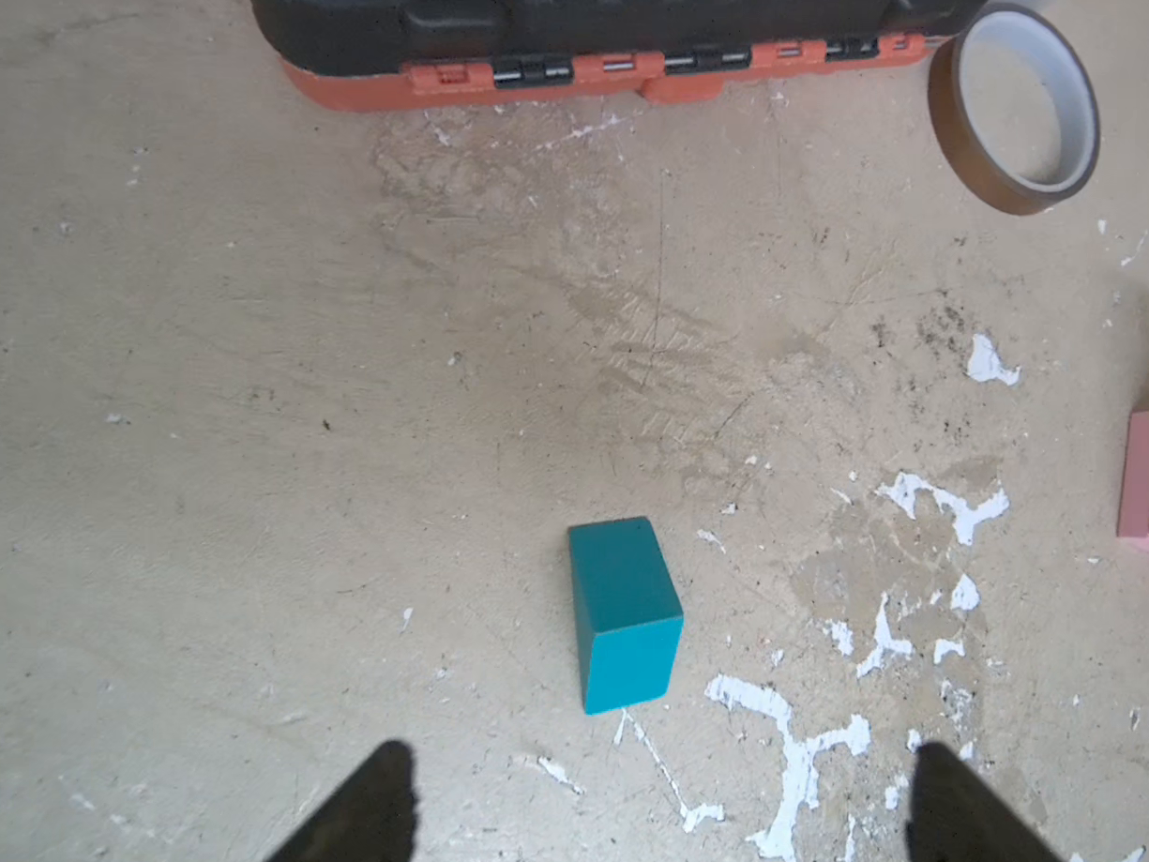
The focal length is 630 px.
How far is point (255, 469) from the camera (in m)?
0.189
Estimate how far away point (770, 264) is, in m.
0.257
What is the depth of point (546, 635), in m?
0.211
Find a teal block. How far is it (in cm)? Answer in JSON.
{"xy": [624, 615], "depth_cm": 19.4}
